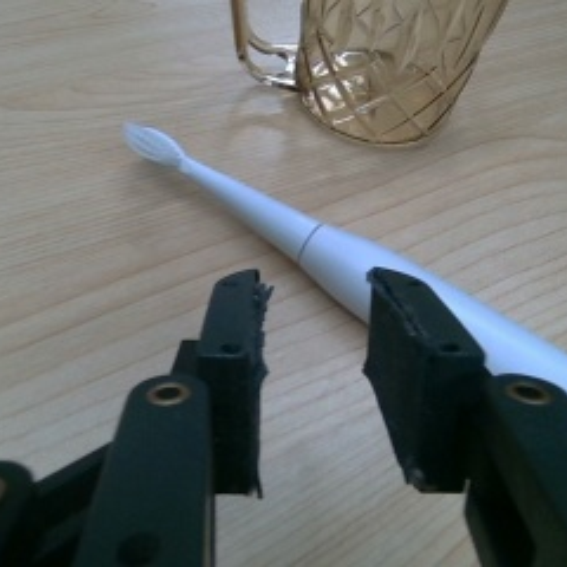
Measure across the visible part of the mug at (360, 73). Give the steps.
Actual span ~ 9.1 cm
Opposite edges: (249, 73), (471, 73)
Span in the image = 471 - 249 = 222 px
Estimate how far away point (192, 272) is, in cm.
17.8
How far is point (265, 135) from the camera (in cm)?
21.6
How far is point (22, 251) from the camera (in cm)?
17.7
